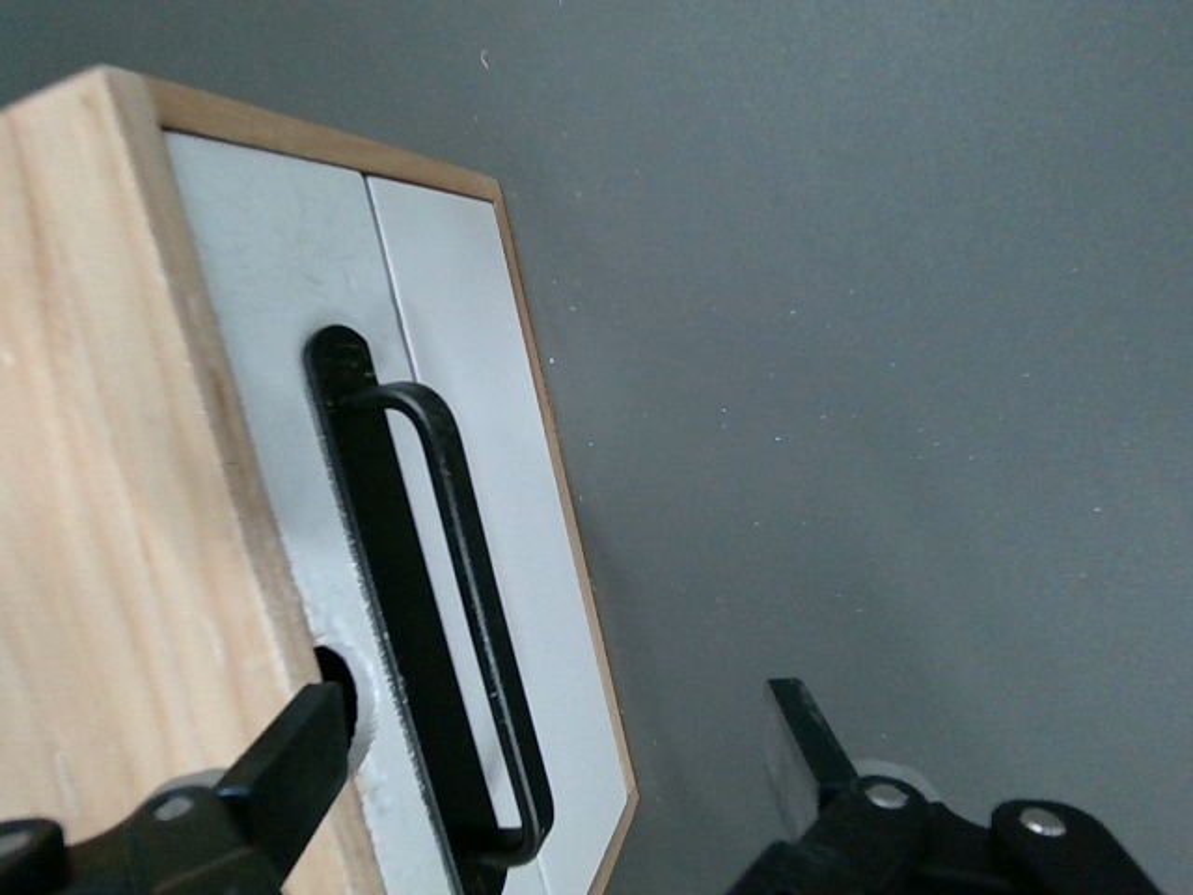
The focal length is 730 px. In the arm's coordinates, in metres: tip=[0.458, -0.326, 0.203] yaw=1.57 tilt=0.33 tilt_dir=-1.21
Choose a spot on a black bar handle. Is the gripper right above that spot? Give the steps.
Black bar handle: at (515, 847)
Spot straight below the gripper: (710, 496)
Offset right in the picture ≈ -0.041 m
Offset up in the picture ≈ -0.089 m
Picture right, in the arm's axes = (cos(yaw), sin(yaw)) = (cos(1.57), sin(1.57)) = (0.001, 1.000)
Picture up, in the arm's axes = (-sin(yaw), cos(yaw)) = (-1.000, 0.001)
Move = offset right * picture right + offset up * picture up = -0.041 * (0.001, 1.000) + (-0.089) * (-1.000, 0.001) = (0.089, -0.041) m
New position = tip + move = (0.458, -0.326) + (0.089, -0.041) = (0.547, -0.367) m
Length of the move = sqrt(0.089^2 + (-0.041)^2) = 0.098 m
Lined up (within 0.02 m)? 0.098 >= 0.02, so no
